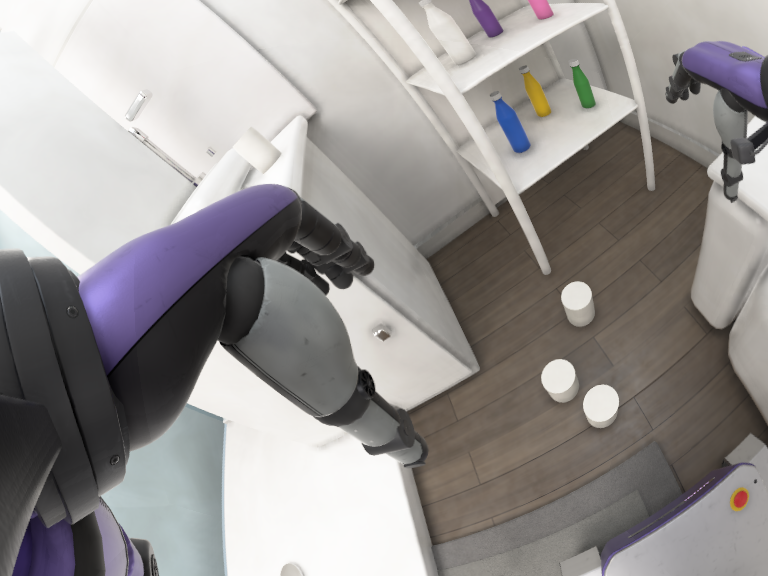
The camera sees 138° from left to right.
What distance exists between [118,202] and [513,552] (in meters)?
1.38

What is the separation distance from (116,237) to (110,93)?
771 mm

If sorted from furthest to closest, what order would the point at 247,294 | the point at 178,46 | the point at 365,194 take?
1. the point at 365,194
2. the point at 178,46
3. the point at 247,294

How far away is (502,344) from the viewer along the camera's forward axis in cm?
106.4

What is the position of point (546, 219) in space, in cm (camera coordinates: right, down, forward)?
(68.9, -29.0, 120.8)

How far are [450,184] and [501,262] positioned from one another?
411 millimetres

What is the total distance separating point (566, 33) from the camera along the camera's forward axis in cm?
90.4

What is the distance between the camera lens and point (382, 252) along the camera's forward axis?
0.89 m

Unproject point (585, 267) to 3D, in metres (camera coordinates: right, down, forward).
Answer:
(0.727, -0.074, 0.989)

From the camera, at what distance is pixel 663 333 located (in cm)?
69.5

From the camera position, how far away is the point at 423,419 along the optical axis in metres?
1.10

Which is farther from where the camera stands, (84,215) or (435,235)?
(435,235)

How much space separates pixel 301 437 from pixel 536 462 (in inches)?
33.53

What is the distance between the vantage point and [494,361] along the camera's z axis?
104.9cm

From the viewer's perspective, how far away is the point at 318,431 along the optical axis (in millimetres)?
1105

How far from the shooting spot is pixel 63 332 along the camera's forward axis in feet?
0.17

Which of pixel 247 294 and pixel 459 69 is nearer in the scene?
pixel 247 294

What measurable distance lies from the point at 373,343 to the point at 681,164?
143.8 cm

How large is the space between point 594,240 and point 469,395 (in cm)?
74.4

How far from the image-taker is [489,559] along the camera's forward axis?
25.57 inches

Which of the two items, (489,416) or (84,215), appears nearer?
(84,215)

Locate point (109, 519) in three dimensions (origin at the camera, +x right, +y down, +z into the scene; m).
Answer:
(-0.166, 0.140, 0.103)

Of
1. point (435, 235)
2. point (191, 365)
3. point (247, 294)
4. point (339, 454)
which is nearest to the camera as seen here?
point (191, 365)
